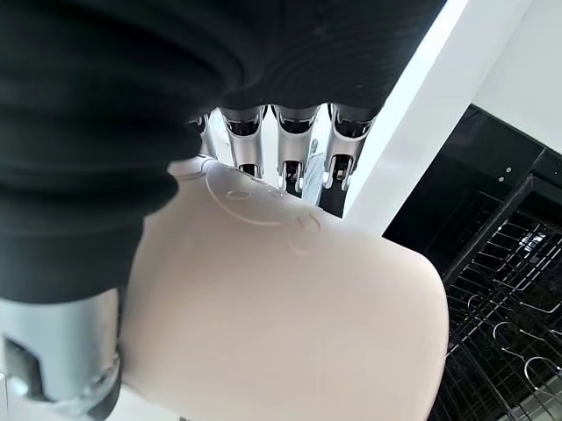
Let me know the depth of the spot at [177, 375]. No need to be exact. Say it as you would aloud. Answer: Three inches
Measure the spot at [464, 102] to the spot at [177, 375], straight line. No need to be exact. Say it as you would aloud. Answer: Ten inches
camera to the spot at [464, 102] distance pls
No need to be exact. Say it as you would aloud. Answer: Eight inches
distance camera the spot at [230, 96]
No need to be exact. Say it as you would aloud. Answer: Three inches
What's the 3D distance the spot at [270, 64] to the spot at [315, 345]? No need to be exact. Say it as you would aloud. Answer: Three inches
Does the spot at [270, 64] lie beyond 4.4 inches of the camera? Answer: No
